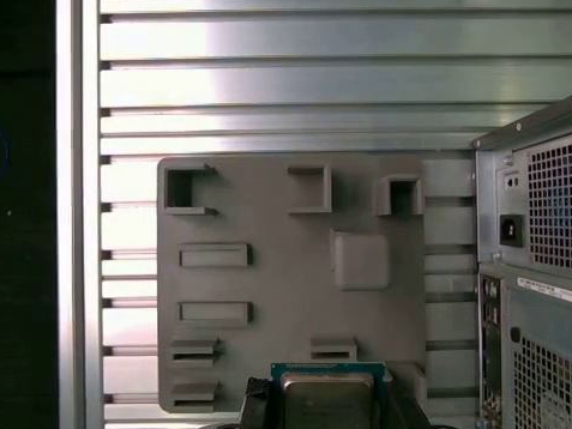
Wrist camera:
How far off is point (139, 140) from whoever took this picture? 40.1 cm
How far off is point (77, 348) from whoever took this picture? 40.2 cm
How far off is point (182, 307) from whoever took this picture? 38.2 cm
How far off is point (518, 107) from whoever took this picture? 39.1 cm
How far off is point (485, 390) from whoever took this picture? 37.0 cm
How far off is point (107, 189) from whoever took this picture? 40.1 cm
